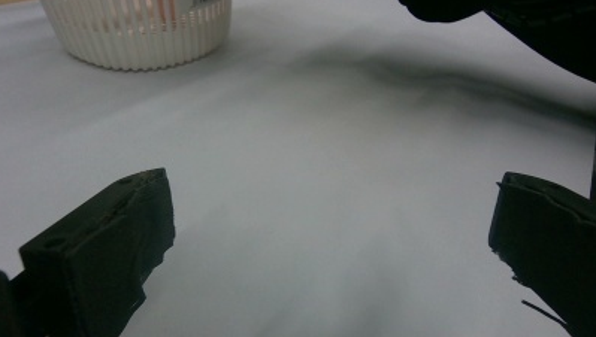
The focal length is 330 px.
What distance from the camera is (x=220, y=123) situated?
0.227 meters

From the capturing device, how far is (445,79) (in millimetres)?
318

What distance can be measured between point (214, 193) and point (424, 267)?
0.120 meters

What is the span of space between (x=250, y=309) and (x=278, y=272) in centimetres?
2.2

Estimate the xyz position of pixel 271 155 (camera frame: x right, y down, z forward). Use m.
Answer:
(-0.017, -0.008, 0.210)

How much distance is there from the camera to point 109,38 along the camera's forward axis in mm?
235

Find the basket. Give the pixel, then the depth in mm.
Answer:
(133,29), 233 mm

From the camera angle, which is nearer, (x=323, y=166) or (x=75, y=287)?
(x=75, y=287)

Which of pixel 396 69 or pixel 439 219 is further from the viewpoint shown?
pixel 396 69

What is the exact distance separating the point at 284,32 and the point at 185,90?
151 mm

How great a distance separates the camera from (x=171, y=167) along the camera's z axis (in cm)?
19.2

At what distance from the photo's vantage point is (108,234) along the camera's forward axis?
6.2 centimetres

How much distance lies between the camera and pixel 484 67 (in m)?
0.350

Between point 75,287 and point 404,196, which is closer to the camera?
point 75,287

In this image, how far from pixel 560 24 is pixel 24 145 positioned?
1.244 feet

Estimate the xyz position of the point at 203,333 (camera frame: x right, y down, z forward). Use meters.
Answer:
(-0.038, 0.067, 0.131)

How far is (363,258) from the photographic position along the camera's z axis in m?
0.165

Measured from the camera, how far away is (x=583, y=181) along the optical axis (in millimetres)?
233
